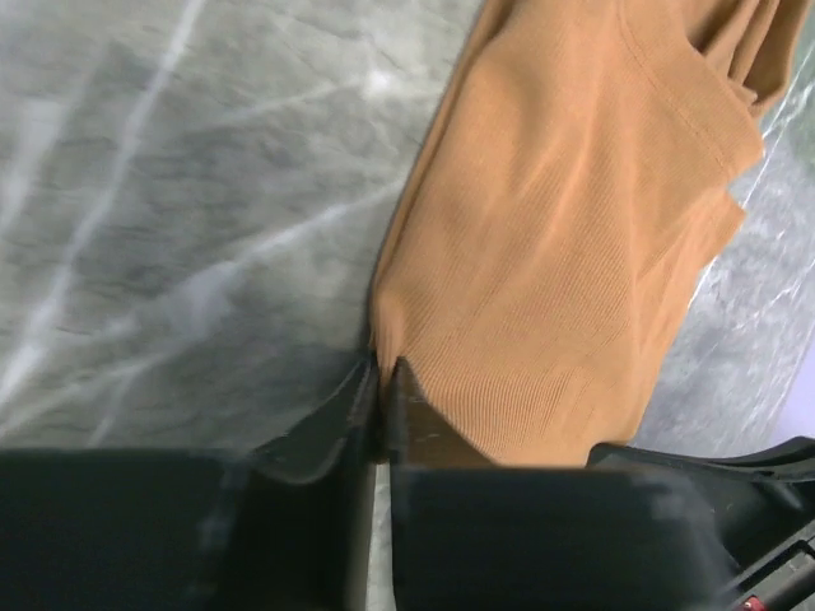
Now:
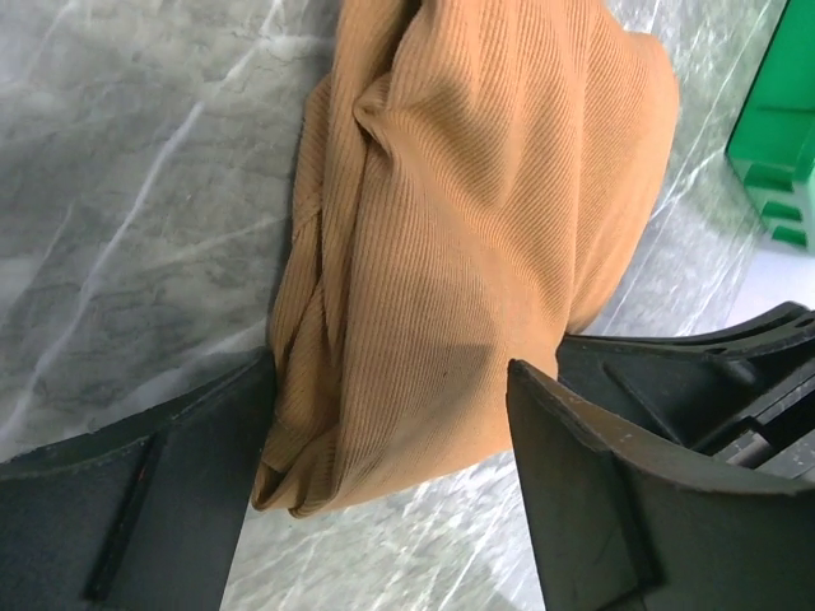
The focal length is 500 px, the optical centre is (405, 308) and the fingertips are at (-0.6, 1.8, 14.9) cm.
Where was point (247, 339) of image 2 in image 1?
[307, 234]
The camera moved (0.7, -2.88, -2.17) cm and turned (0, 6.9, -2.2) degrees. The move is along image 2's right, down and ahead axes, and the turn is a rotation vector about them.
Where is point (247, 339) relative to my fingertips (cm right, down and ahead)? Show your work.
Match in image 1: (307, 234)
Lens distortion: small
Without the rotation = (307, 234) rotated by (0, -6.9, 2.2) degrees = (246, 227)
Parallax in y = 227 - 339 = -112 px
Pixels from centre = 227 - 308 = -81 px
Depth = (focal length * move down - pixels from centre * move ahead) / parallax = (500 * (-2.88) - (-81) * (-2.17)) / (-112) = (-1440 - 175.77) / (-112) = -1615.77 / (-112) = 14.4 cm
Right of the camera = (x - centre x) * depth / focal length = (247 - 405) * 14.4 / 500 = -4.6 cm
Down from the camera = (y - centre y) * depth / focal length = (339 - 308) * 14.4 / 500 = 0.9 cm
From the fingertips = (right, down, depth) - fingertips = (-4.6, 0.9, 14.4) - (-0.6, 1.8, 14.9) = (-4.0, -0.9, -0.5) cm
Between the fingers? maybe
